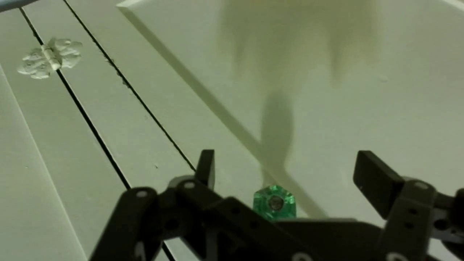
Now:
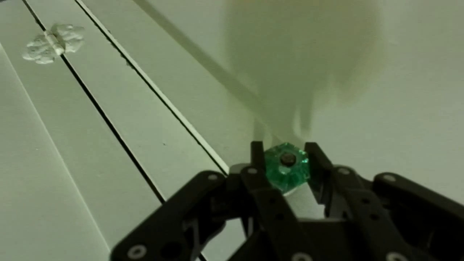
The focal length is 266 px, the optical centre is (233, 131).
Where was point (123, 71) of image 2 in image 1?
[119, 90]
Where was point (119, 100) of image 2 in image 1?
[113, 120]
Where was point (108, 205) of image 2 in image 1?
[95, 229]
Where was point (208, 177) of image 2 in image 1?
on the gripper
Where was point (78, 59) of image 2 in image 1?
[74, 75]
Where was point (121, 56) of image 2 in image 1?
[118, 74]
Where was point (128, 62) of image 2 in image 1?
[124, 81]
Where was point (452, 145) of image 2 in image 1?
[440, 180]
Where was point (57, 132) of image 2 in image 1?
[48, 150]
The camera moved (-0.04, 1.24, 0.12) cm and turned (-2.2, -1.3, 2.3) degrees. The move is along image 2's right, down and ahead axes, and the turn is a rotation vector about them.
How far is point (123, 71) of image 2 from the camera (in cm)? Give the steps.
Match in image 1: (119, 90)
Lens distortion: small
Without the rotation = (119, 90) rotated by (2.2, 1.3, -2.3) degrees = (124, 84)
Shift in y = 84 - 71 = 13 px
Pixels from centre = 84 - 131 = -47 px
Depth = (focal length × move down - pixels from centre × move ahead) / shift = (266 × 1.24 - (-47) × 0.12) / 13 = (329.84 - (-5.64)) / 13 = 335.48 / 13 = 25.8 cm
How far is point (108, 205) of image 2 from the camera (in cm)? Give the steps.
Match in image 1: (95, 229)
Lens distortion: small
Without the rotation = (95, 229) rotated by (2.2, 1.3, -2.3) degrees = (108, 222)
Shift in y = 222 - 205 = 17 px
Pixels from centre = 222 - 131 = 91 px
Depth = (focal length × move down - pixels from centre × move ahead) / shift = (266 × 1.24 - 91 × 0.12) / 17 = (329.84 - 10.92) / 17 = 318.92 / 17 = 18.8 cm
